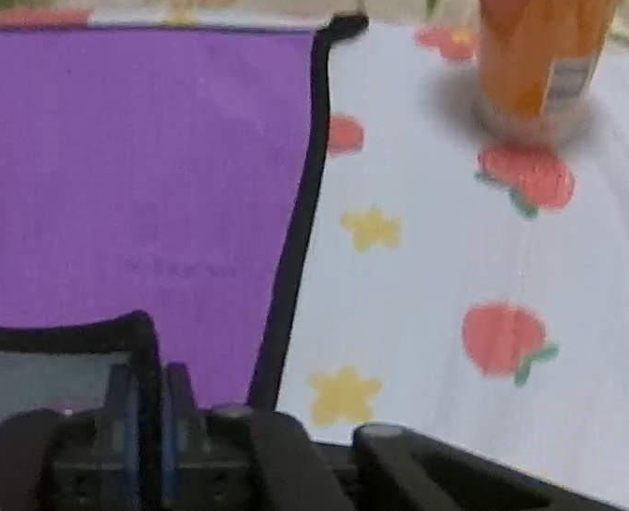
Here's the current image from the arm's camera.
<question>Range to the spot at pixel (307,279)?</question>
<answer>Somewhere near 26.2 centimetres.</answer>
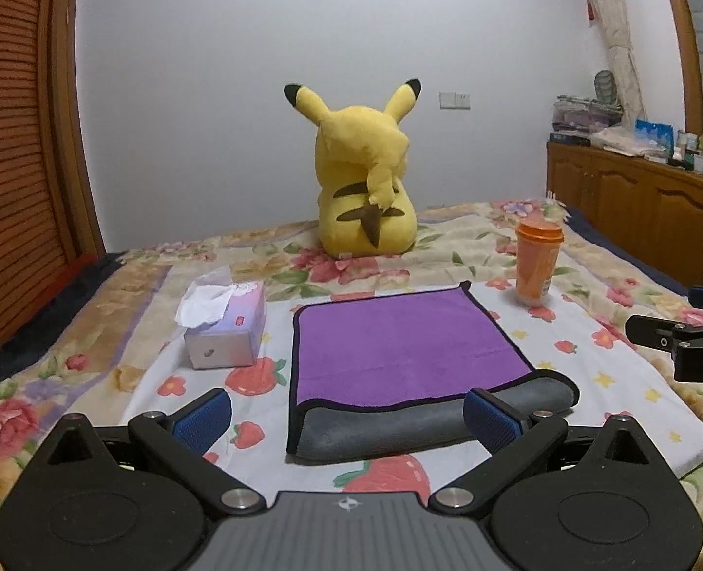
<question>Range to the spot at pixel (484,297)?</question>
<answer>Somewhere near 60.2 centimetres.</answer>
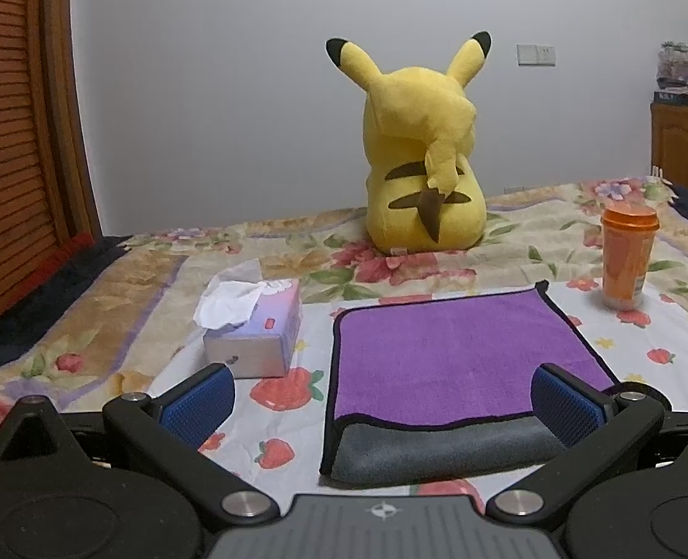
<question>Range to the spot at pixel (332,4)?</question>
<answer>Somewhere near 159.4 centimetres.</answer>
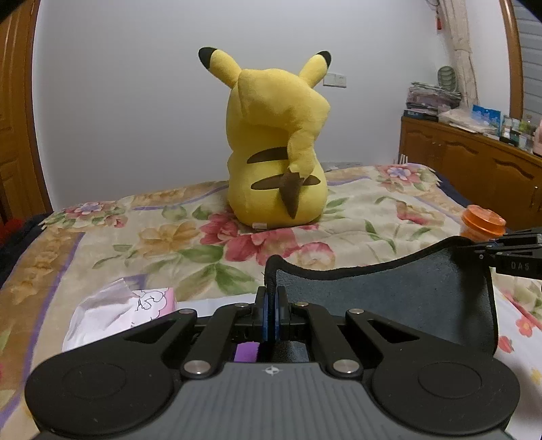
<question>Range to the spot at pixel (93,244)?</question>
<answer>Somewhere near 47.3 centimetres.</answer>
